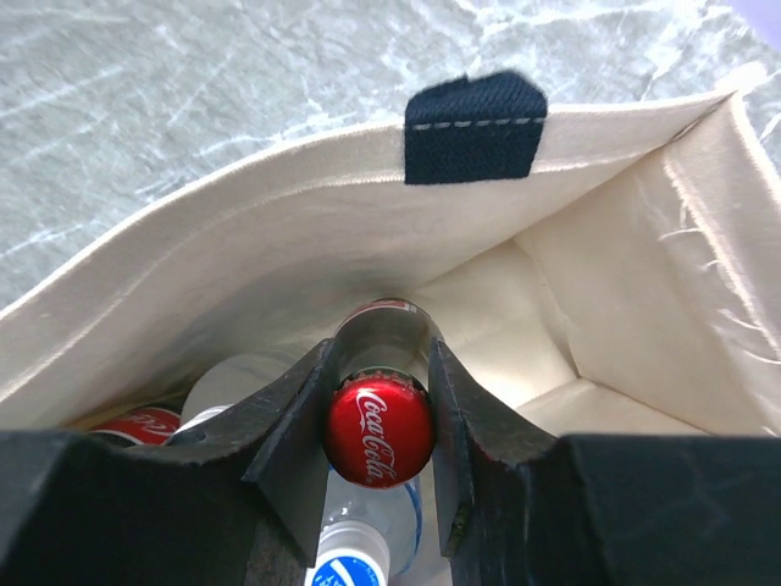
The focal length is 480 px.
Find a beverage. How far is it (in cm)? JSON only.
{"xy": [378, 430], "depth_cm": 8.0}
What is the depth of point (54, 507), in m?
0.031
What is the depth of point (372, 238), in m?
0.204
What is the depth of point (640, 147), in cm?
14.5
